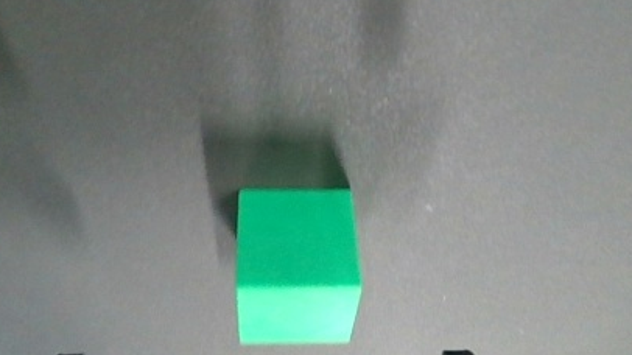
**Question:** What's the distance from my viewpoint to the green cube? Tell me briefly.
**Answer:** Depth: 170 millimetres.

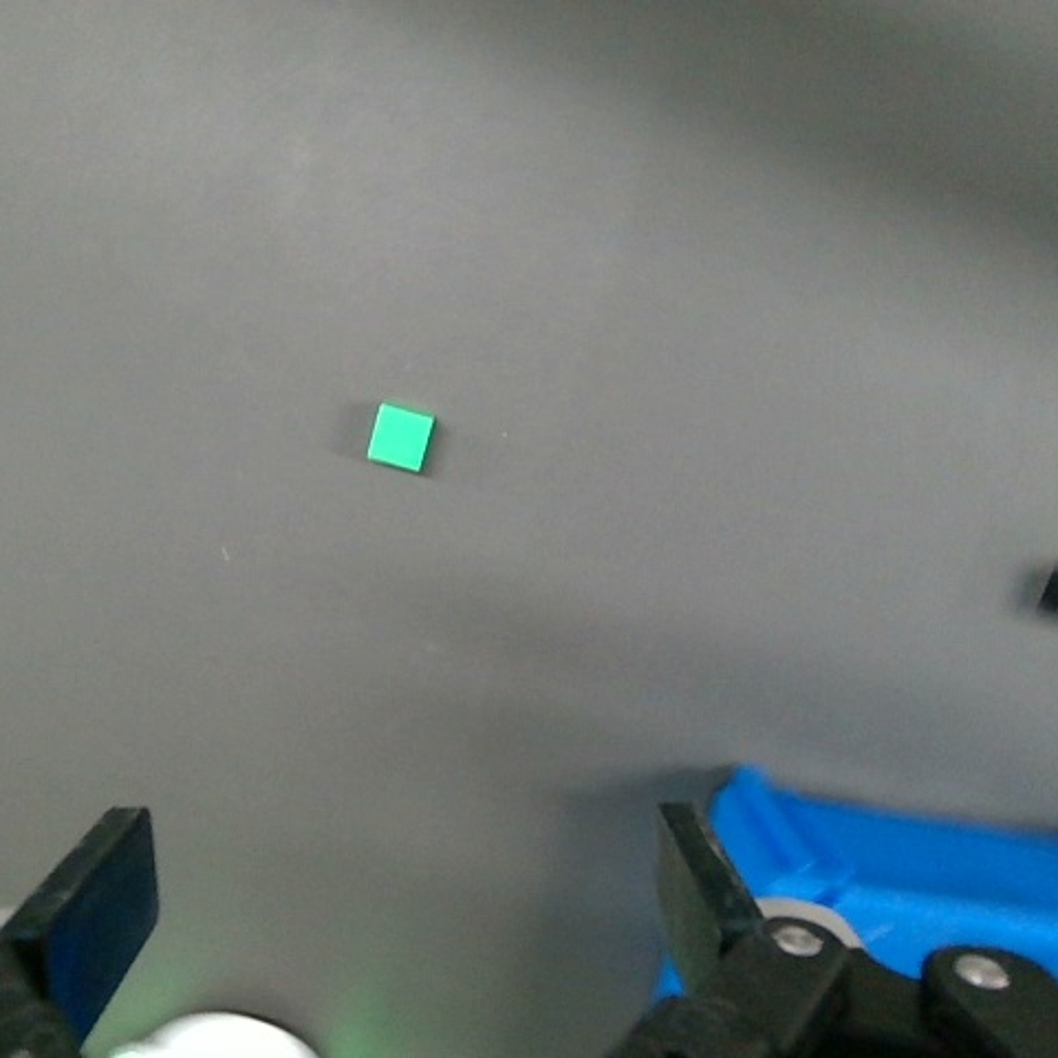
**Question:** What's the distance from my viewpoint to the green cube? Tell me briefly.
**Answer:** Depth: 574 millimetres.

